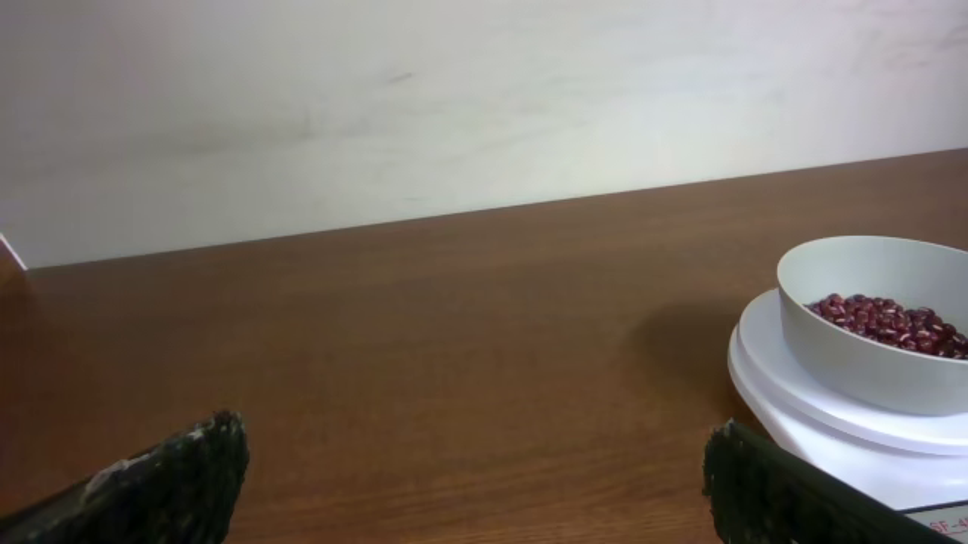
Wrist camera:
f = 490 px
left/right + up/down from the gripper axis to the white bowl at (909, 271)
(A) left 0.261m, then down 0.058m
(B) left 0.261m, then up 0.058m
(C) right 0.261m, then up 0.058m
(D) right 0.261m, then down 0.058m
D
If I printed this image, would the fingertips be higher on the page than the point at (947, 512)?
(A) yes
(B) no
A
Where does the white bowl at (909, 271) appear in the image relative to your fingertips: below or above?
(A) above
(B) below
A
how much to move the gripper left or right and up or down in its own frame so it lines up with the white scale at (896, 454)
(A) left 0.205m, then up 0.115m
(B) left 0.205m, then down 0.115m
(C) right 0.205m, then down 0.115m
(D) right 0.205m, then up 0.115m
C
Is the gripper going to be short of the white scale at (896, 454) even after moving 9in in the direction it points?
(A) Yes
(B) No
B
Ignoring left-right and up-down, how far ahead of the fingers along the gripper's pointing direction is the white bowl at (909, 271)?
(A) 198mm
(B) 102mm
A
